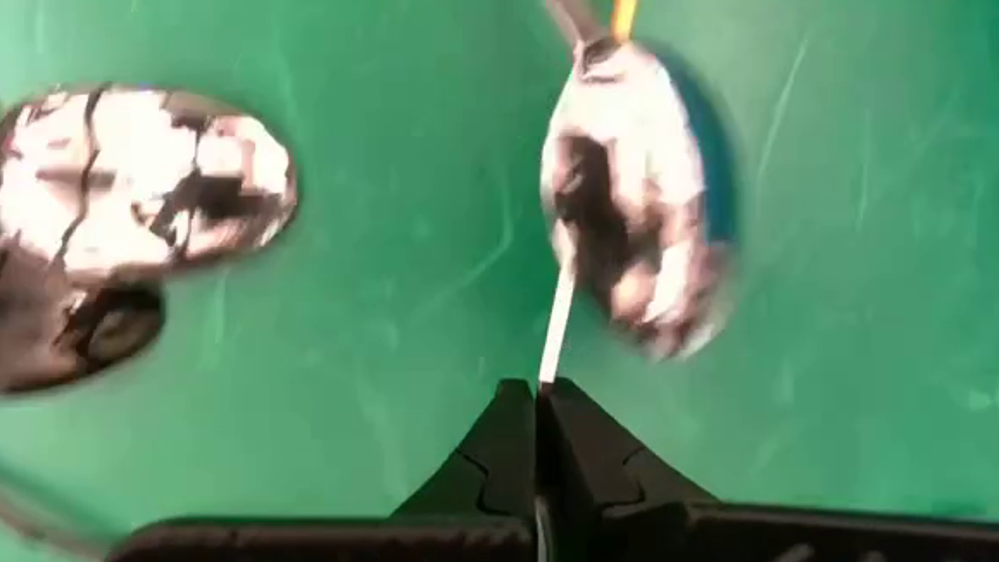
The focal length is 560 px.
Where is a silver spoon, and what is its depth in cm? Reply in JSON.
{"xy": [130, 178], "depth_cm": 12.1}
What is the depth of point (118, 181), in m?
0.121
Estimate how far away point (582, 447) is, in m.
0.076
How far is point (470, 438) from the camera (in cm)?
7.8
